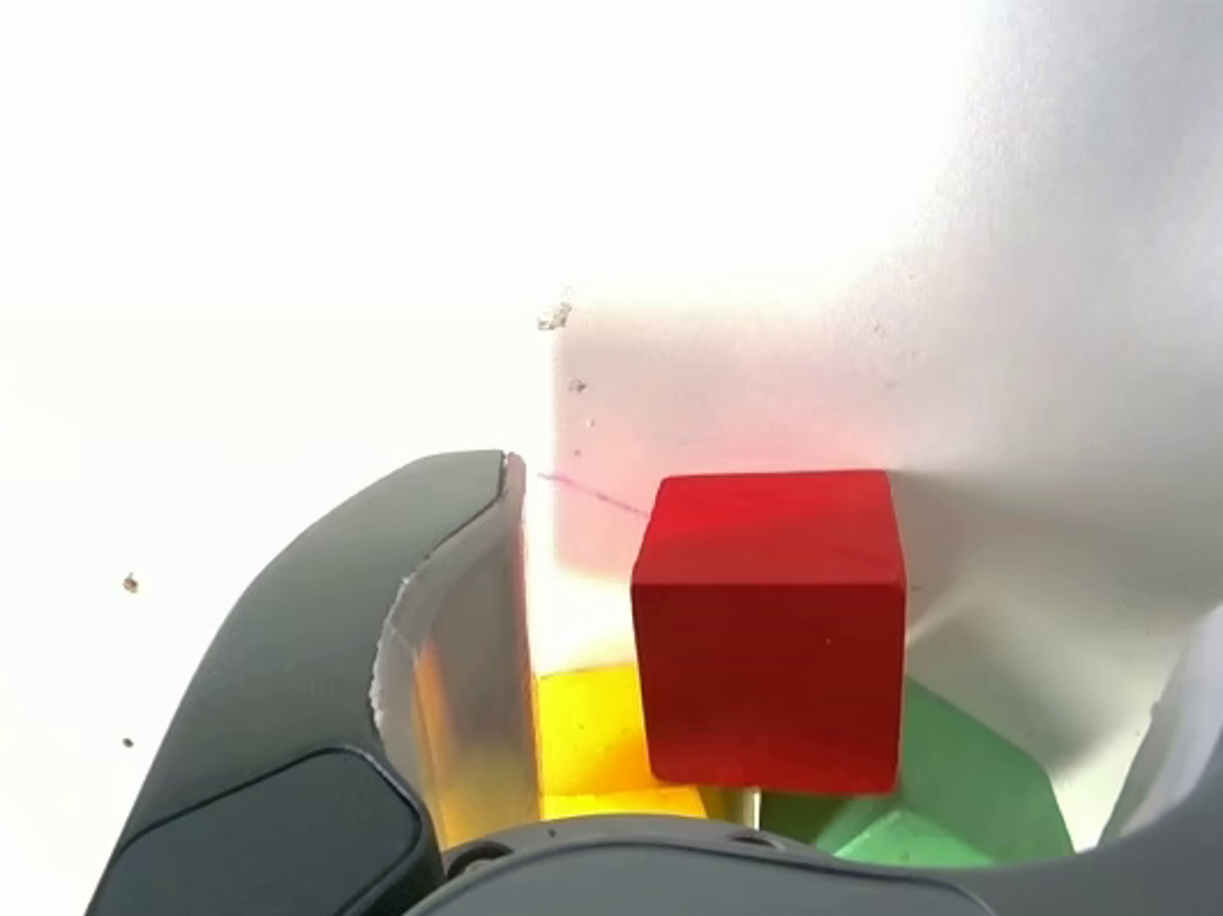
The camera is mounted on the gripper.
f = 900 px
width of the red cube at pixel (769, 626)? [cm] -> about 3.9 centimetres
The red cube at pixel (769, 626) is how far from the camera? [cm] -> about 13.4 centimetres
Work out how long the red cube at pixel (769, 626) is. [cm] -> about 5.5 centimetres
